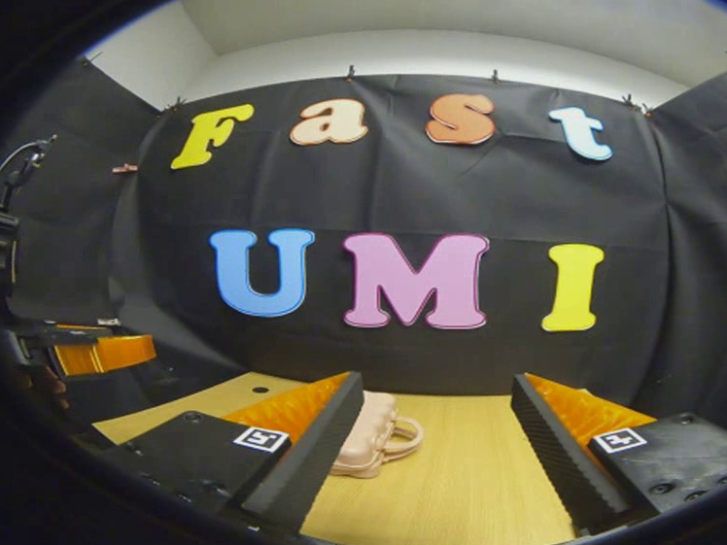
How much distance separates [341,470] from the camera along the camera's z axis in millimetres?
447

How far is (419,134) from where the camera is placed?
787 millimetres

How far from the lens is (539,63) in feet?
3.138

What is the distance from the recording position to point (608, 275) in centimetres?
65.2

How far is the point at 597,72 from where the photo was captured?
89.0cm

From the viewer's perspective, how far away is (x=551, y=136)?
694 millimetres

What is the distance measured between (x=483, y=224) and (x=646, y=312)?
61.3 centimetres

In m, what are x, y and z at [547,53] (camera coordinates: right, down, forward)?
(0.847, -1.288, 0.963)

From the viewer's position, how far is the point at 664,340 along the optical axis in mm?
586

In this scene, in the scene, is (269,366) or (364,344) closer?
(364,344)

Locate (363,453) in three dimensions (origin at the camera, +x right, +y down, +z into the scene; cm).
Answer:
(-2.1, 34.5, 43.8)

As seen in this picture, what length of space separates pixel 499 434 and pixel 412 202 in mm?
705

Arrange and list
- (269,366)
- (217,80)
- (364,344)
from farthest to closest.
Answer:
(217,80) → (269,366) → (364,344)

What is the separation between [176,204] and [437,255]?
80.9cm

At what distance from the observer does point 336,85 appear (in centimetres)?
86.6

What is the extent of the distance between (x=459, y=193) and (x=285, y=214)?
1.629ft

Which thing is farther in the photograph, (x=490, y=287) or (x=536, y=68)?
(x=536, y=68)

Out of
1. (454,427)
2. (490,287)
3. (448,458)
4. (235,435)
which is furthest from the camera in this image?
(490,287)

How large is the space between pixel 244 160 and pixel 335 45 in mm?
825

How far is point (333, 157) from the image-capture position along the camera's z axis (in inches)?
32.92

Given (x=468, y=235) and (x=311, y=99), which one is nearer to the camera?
(x=468, y=235)

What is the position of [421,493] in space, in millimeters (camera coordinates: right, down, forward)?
(68, 441, 398)

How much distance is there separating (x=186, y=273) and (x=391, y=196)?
2.225 ft
